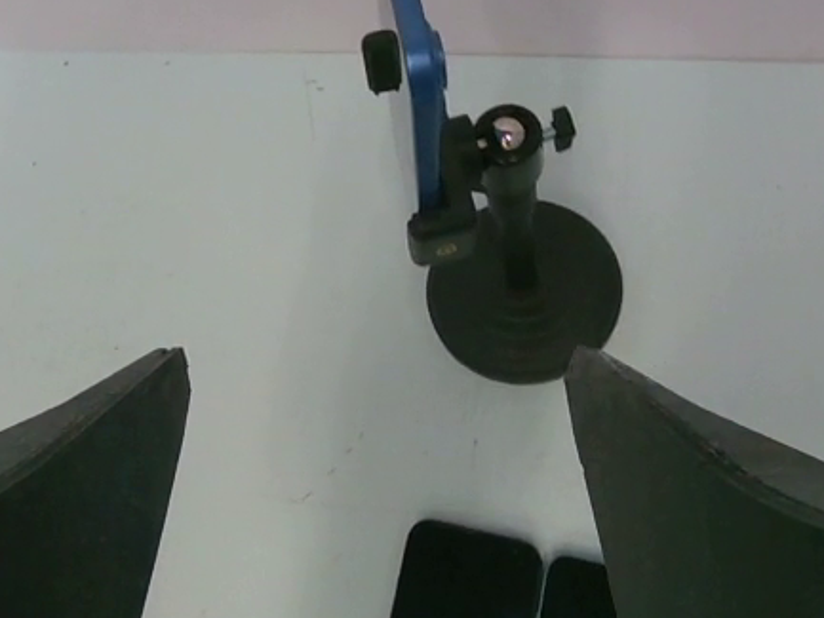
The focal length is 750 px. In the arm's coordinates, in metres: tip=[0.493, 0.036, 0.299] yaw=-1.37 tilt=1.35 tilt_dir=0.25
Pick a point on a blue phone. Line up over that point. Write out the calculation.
Blue phone: pixel (406, 29)
Spot straight below the gripper: (483, 532)
Offset right in the picture ≈ 0.008 m (measured in the arm's xy plane; from this camera angle, the point appears left of the landing spot)
Offset up in the picture ≈ 0.088 m
Picture right, in the arm's axes = (cos(yaw), sin(yaw)) = (cos(-1.37), sin(-1.37)) = (0.199, -0.980)
Picture up, in the arm's axes = (-sin(yaw), cos(yaw)) = (0.980, 0.199)
Move = offset right × picture right + offset up × picture up = 0.008 × (0.199, -0.980) + 0.088 × (0.980, 0.199) = (0.088, 0.010) m
New position = tip + move = (0.493, 0.036) + (0.088, 0.010) = (0.581, 0.046) m
Distance to move = √(0.088² + 0.010²) = 0.089 m
Lined up before moving (within 0.02 m)? 0.089 ≥ 0.02, so no
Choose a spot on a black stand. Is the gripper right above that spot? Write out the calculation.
Black stand: pixel (526, 295)
Spot straight below the gripper: (483, 532)
Offset right in the picture ≈ 0.033 m
Offset up in the picture ≈ 0.126 m
Picture right, in the arm's axes = (cos(yaw), sin(yaw)) = (cos(-1.37), sin(-1.37)) = (0.199, -0.980)
Picture up, in the arm's axes = (-sin(yaw), cos(yaw)) = (0.980, 0.199)
Move = offset right × picture right + offset up × picture up = 0.033 × (0.199, -0.980) + 0.126 × (0.980, 0.199) = (0.130, -0.007) m
New position = tip + move = (0.493, 0.036) + (0.130, -0.007) = (0.623, 0.029) m
Distance to move = √(0.130² + (-0.007)²) = 0.130 m
Lined up (within 0.02 m)? 0.130 ≥ 0.02, so no
